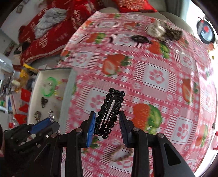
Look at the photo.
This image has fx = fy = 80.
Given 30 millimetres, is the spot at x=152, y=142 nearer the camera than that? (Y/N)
N
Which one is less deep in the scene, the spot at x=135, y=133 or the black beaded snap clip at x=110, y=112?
the spot at x=135, y=133
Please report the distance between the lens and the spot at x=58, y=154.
48 millimetres
